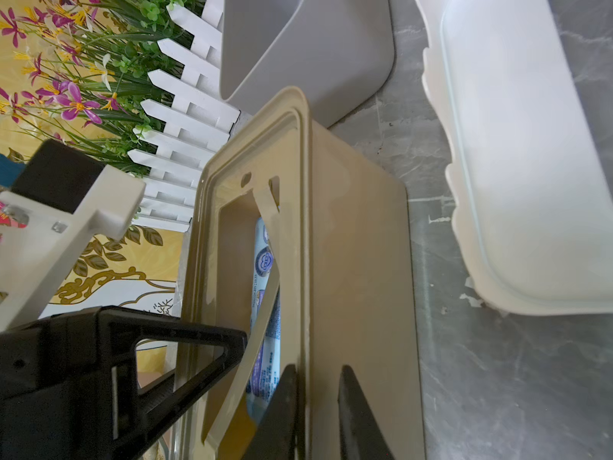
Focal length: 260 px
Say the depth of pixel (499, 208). 5 in
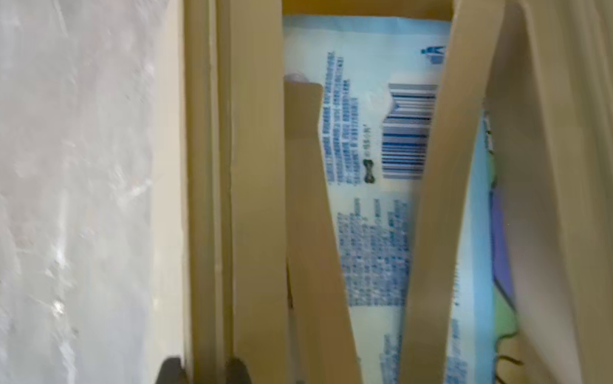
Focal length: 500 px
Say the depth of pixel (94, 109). 11 in
